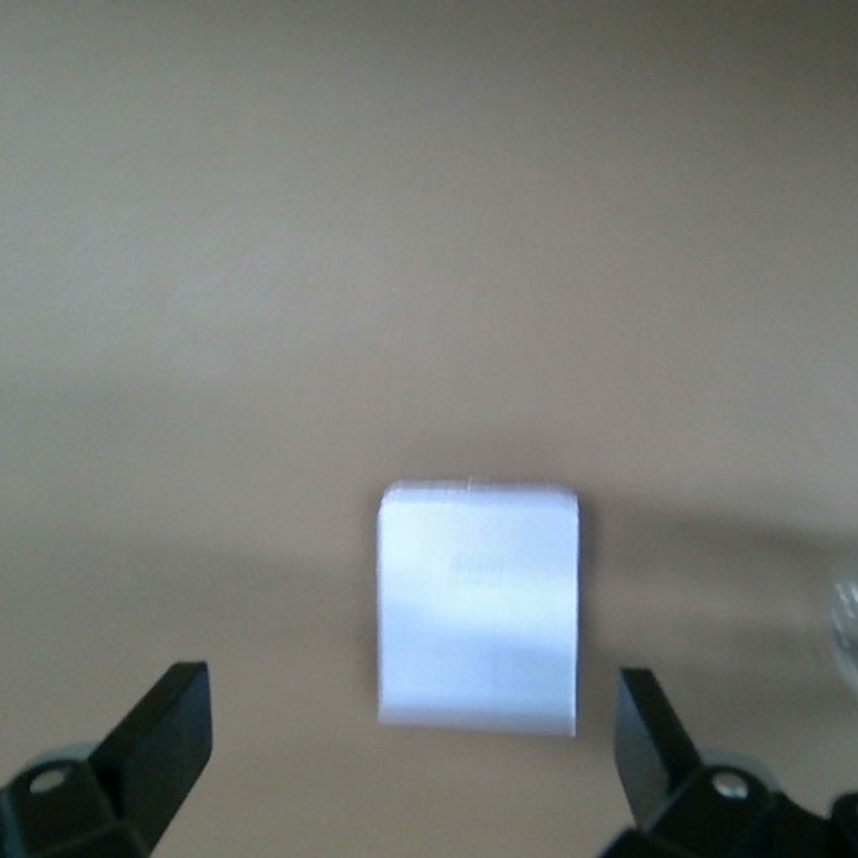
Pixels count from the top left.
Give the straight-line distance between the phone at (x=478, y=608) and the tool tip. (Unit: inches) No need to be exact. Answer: About 4 in.
